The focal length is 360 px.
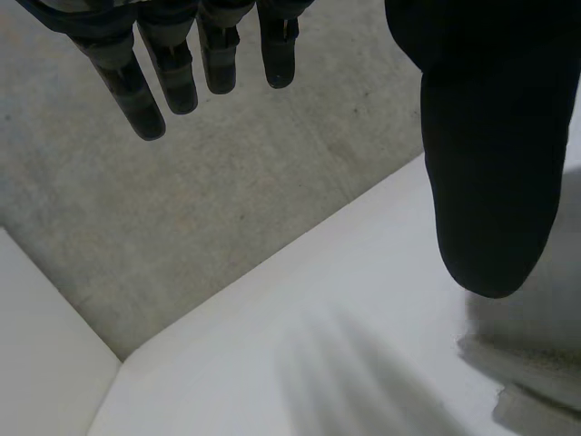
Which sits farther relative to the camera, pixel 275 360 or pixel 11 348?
pixel 11 348

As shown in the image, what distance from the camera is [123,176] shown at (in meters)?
0.65

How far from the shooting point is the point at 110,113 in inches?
24.74

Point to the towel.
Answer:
(536, 381)

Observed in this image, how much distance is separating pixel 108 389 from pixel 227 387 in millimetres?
335

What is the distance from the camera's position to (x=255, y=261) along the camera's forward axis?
71.9 cm

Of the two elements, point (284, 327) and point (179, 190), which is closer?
point (284, 327)

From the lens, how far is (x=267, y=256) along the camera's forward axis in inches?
28.42

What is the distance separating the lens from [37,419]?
1.455 ft

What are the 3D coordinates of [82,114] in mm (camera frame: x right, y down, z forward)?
(-367, -186, 619)

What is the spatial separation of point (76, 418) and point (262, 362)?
0.32m

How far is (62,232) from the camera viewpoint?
644 millimetres

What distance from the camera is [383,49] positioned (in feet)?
2.31

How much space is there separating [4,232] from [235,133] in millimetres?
439

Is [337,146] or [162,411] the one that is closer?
[162,411]

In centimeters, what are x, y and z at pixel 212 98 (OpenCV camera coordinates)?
(-14.5, -22.7, 65.8)

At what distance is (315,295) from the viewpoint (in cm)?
46.2

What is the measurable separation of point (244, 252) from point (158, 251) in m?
0.17
